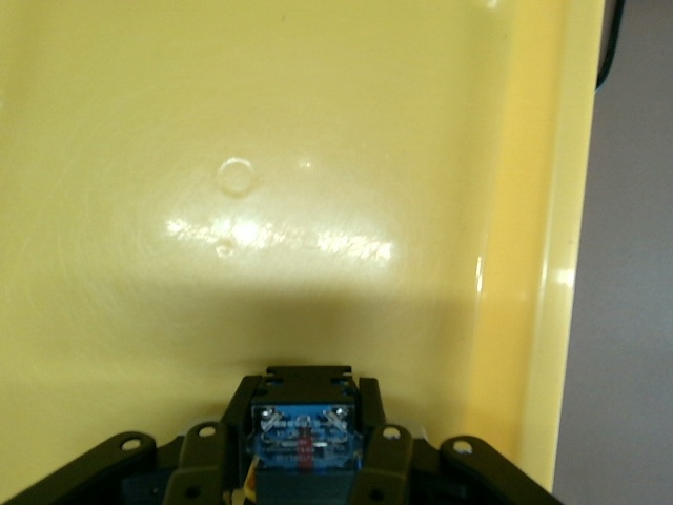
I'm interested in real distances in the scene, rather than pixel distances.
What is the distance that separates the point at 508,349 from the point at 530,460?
40 millimetres

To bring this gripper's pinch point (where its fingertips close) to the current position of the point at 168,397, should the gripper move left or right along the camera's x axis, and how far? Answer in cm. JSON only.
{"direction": "left", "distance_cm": 5.6}

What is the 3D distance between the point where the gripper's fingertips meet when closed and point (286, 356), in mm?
21

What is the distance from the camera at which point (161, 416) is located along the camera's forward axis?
159 mm

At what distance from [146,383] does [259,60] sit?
140 millimetres

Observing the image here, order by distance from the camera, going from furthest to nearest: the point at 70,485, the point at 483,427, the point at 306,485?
the point at 483,427, the point at 306,485, the point at 70,485

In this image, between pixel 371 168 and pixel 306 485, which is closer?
pixel 306 485

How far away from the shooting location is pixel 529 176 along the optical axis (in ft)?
0.533

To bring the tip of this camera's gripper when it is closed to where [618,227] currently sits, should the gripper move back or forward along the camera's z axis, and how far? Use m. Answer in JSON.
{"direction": "forward", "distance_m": 0.022}

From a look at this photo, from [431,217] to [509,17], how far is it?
9.9cm

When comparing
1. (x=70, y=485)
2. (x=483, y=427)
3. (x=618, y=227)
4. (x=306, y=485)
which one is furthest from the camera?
(x=618, y=227)

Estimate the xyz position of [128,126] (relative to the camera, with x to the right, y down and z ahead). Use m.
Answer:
(-0.086, -0.052, 0.165)

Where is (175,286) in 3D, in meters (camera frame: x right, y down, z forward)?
(-0.066, 0.013, 0.163)

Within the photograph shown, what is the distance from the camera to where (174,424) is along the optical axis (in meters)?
0.159

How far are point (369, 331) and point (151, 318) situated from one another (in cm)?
8.8

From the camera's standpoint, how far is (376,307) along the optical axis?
0.170m

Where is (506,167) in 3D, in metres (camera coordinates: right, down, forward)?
(0.071, -0.037, 0.173)

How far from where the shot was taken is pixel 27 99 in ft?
0.531

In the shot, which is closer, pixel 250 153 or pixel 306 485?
pixel 306 485

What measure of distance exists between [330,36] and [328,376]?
0.141 m

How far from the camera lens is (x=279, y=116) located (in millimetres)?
171

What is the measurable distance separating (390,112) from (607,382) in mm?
154

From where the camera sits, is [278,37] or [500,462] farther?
[278,37]

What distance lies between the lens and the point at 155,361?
16.0cm

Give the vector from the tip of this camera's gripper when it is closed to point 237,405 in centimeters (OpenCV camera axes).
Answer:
(-2.3, -1.0, -3.0)

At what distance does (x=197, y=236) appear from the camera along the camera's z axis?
0.540 feet

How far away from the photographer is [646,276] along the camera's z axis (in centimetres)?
18.6
